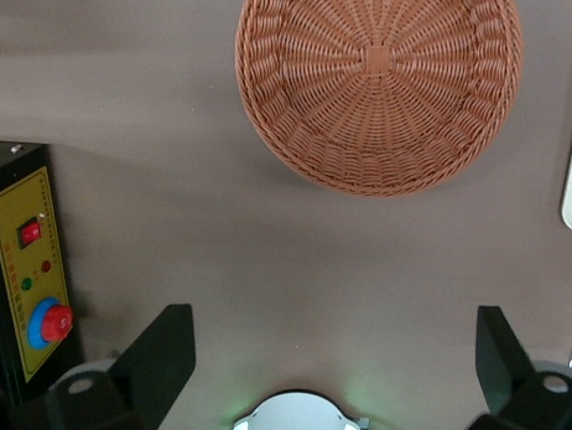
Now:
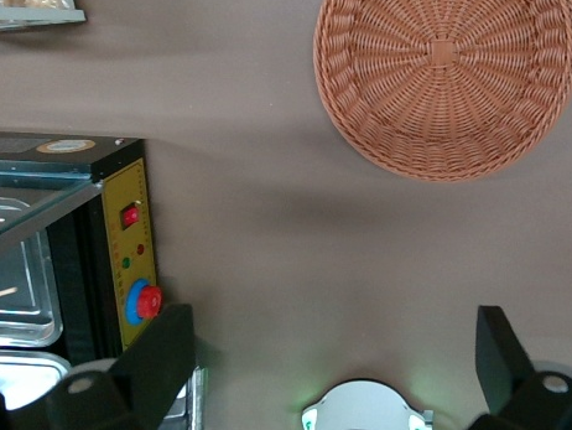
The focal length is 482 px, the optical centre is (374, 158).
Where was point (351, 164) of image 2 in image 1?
[281, 174]
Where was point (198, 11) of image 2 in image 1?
[106, 5]
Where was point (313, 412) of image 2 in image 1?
[245, 424]
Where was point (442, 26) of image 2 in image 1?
[377, 32]
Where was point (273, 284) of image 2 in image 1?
[199, 297]
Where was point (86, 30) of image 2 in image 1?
out of view
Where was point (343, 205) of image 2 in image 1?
[273, 216]
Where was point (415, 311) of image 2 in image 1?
[350, 323]
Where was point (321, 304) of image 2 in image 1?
[251, 317]
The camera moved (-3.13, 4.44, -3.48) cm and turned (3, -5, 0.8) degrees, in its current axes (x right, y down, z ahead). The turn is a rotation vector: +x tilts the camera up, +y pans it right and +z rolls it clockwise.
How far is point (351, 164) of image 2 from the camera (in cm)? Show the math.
Same point in image 1: (281, 174)
Lens distortion: small
Without the rotation = (281, 174) rotated by (-3, 5, -0.8) degrees = (324, 200)
Parallax in y = 200 − 164 = 36 px
Pixels from centre = 200 − 158 = 42 px
Depth = (focal length × move down − pixels from centre × move ahead) / parallax = (482 × 4.44 − 42 × (-3.48)) / 36 = (2140.08 − (-146.16)) / 36 = 2286.24 / 36 = 63.5 cm
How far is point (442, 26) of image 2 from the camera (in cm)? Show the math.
Same point in image 1: (377, 32)
Lens distortion: small
Without the rotation = (377, 32) rotated by (-3, 5, -0.8) degrees = (417, 58)
Parallax in y = 58 − 26 = 32 px
Pixels from centre = 58 − 158 = -100 px
Depth = (focal length × move down − pixels from centre × move ahead) / parallax = (482 × 4.44 − (-100) × (-3.48)) / 32 = (2140.08 − 348) / 32 = 1792.08 / 32 = 56.0 cm
